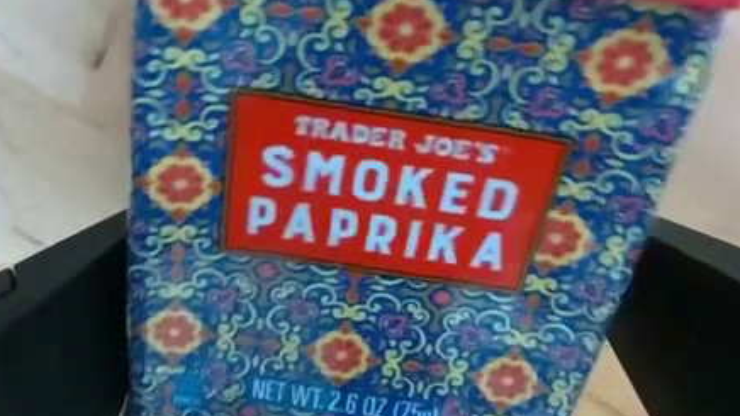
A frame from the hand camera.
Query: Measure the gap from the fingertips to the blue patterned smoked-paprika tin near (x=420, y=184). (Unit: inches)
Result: about 1.9 in
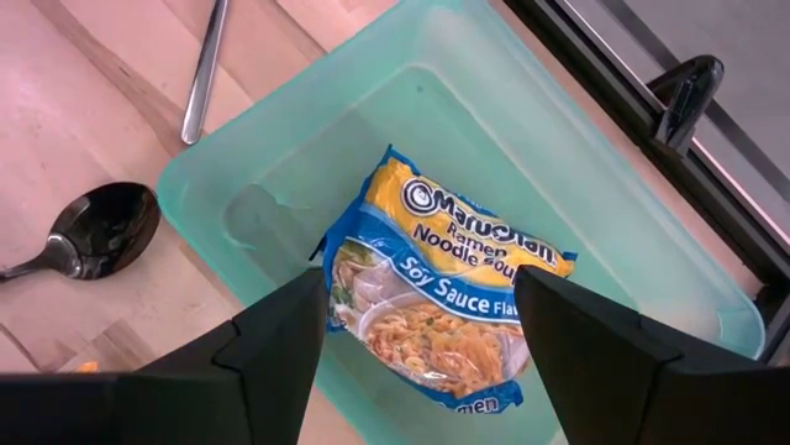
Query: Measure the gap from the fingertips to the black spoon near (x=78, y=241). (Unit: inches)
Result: about 7.4 in
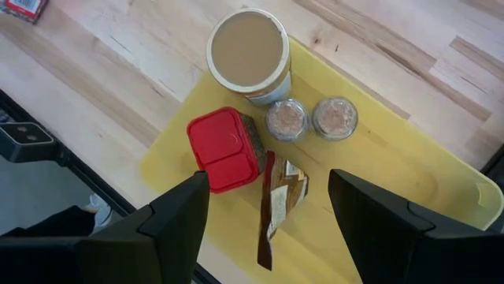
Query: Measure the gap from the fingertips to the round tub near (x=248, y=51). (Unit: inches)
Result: about 4.1 in
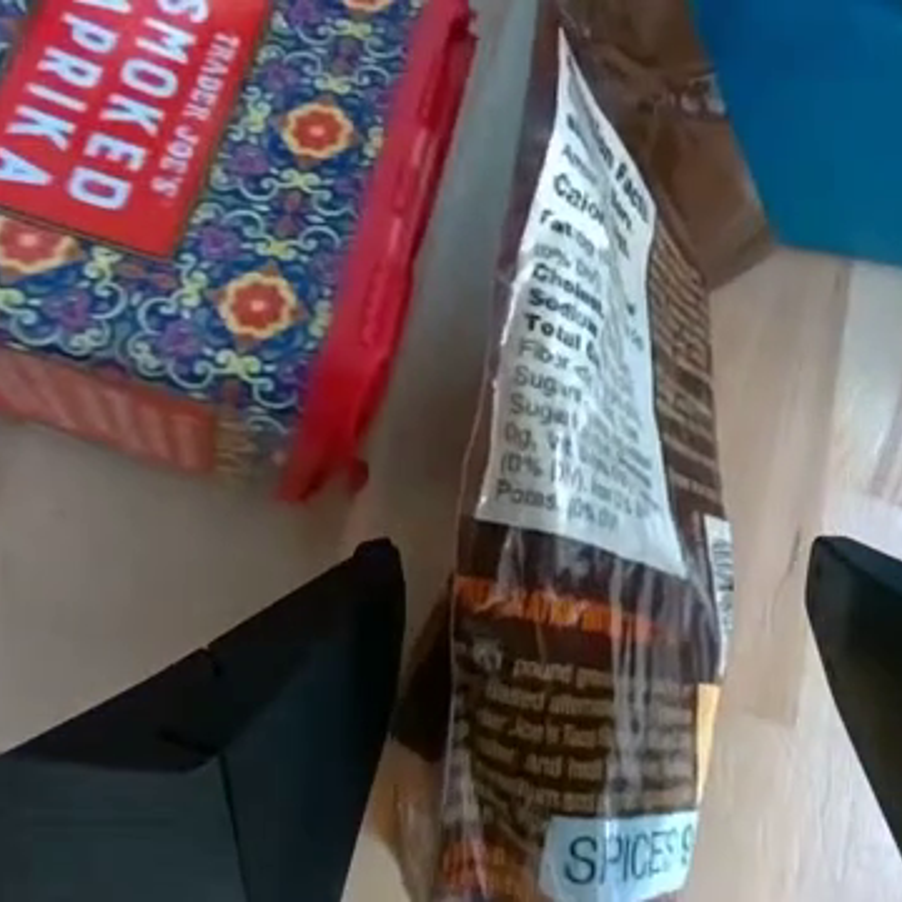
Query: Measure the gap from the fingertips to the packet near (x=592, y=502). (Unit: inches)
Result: about 0.8 in
